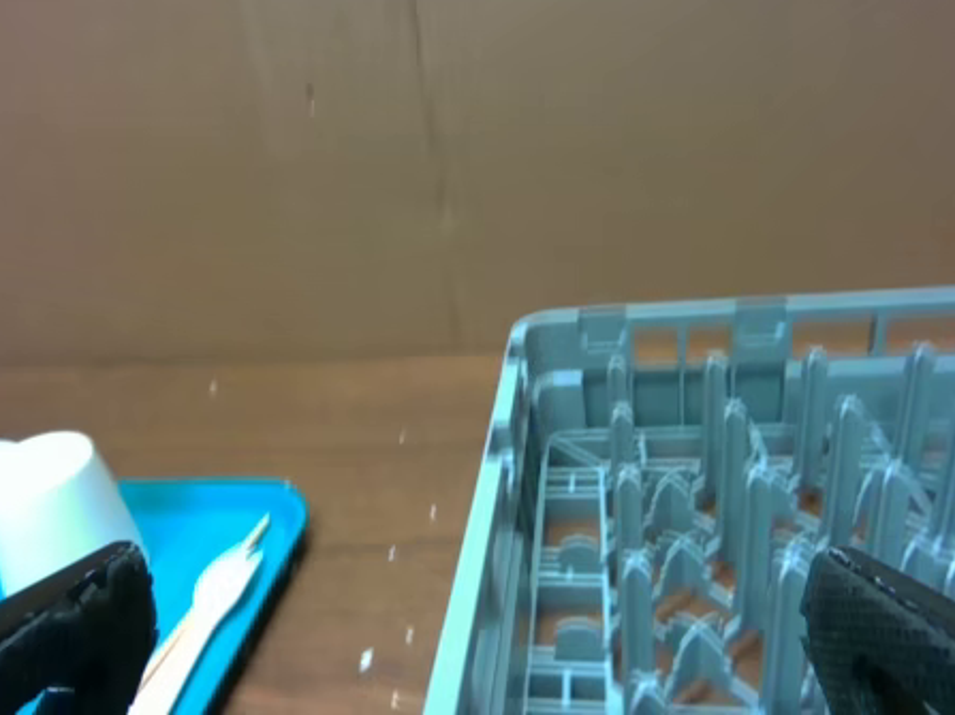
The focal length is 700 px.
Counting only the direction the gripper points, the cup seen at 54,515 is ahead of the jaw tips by 21.2 centimeters.
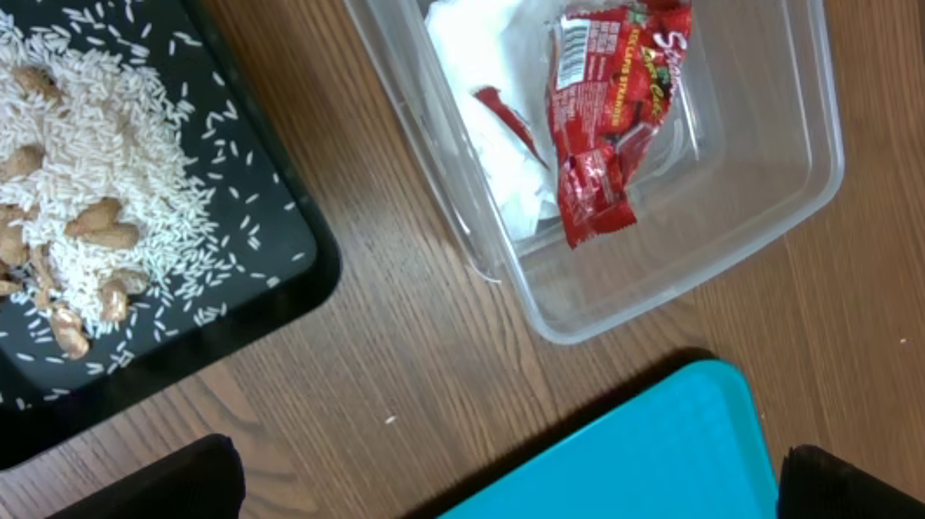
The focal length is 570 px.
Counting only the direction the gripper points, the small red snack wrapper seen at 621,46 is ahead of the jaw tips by 21.6 centimeters.
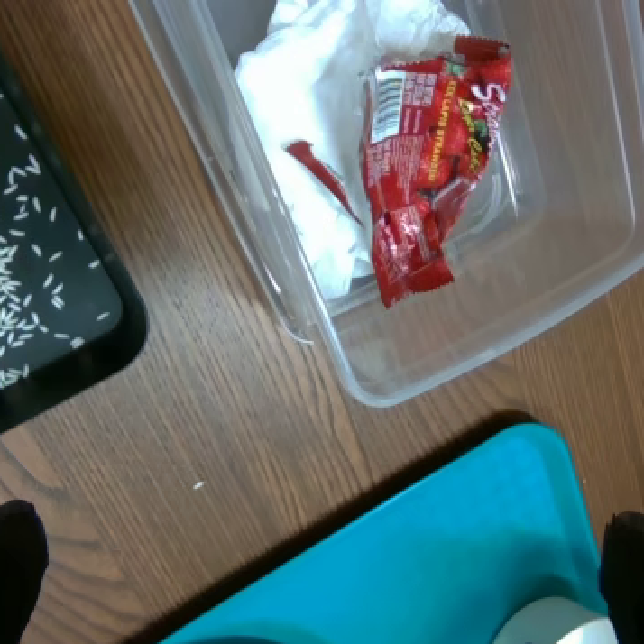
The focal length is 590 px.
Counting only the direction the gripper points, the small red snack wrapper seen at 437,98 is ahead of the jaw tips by 21.6 centimeters.
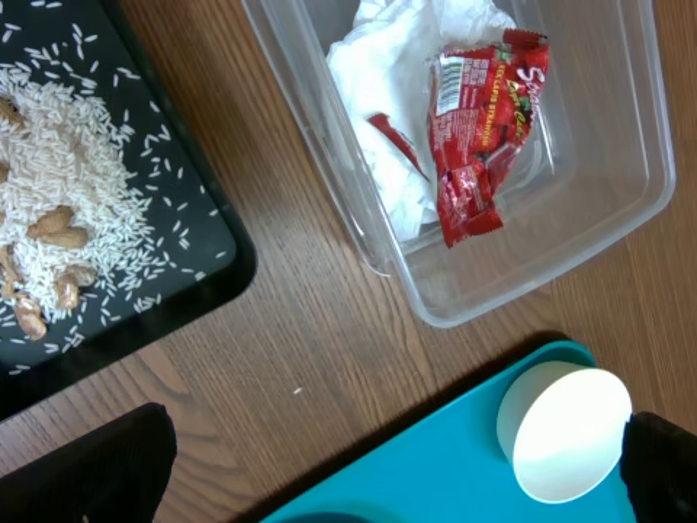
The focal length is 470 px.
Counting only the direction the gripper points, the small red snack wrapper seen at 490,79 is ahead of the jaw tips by 21.6 centimeters.
